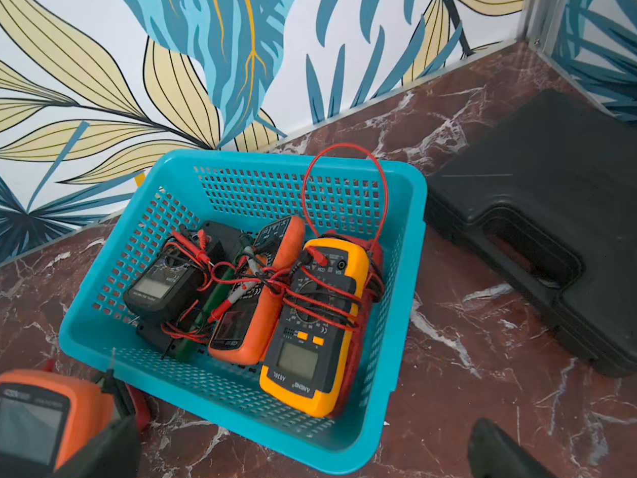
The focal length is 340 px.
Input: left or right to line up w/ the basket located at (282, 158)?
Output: left
